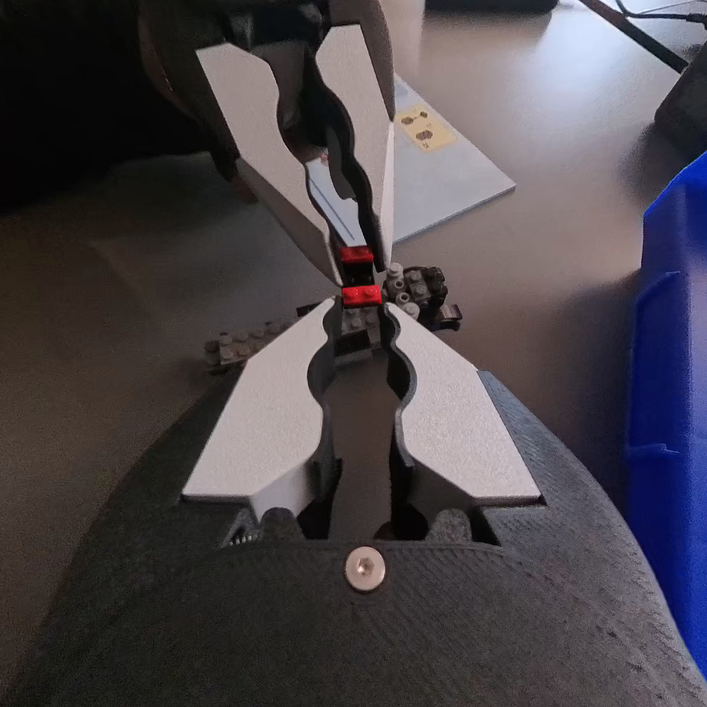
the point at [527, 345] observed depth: 178 mm.
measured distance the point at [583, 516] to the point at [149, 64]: 255 mm.
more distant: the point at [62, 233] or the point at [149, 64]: The point at [62, 233].
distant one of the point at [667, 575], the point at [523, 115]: The point at [523, 115].
